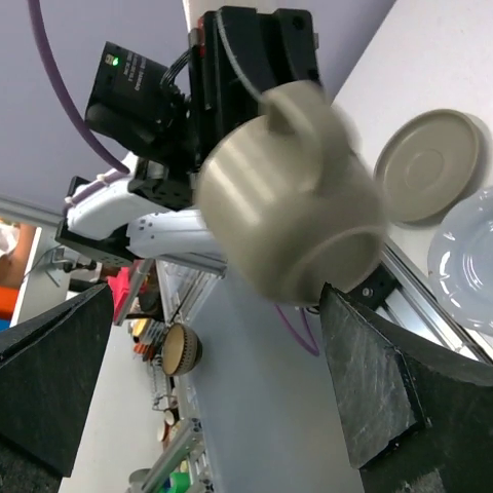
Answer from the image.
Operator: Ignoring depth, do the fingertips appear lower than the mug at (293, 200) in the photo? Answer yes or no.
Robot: yes
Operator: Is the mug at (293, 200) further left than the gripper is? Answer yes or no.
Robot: no
